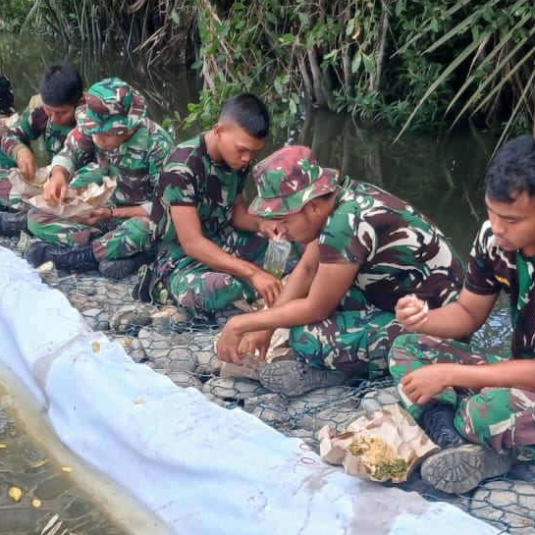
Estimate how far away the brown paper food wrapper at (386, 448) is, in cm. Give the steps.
Endpoints: (318, 448), (439, 448)
True size ≈ 35.5 cm
Apparent size = 439 − 318 = 121 px
Focal length ≈ 1090 px
Depth = focal length × true size ÷ apparent size = 1090 × 35.5 ÷ 121 = 319.8 cm
